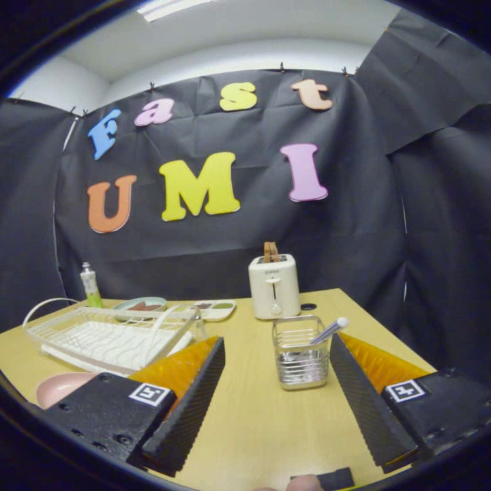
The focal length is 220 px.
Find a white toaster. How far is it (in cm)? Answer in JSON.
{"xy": [275, 292], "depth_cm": 54.5}
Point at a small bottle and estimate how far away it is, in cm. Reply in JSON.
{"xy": [93, 297], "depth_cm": 57.1}
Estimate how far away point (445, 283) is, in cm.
64.8
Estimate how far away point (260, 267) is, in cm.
54.9
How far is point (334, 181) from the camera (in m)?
0.892
